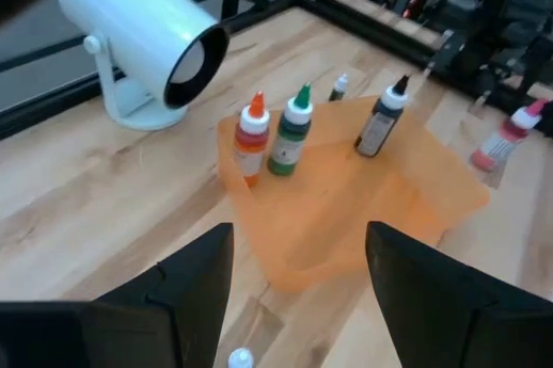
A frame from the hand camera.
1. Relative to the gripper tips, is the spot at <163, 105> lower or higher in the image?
higher
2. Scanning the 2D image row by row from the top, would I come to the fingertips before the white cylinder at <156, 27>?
no
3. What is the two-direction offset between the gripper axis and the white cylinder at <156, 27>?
left 4.8 inches, then up 3.2 inches
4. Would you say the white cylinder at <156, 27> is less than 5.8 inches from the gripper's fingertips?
no
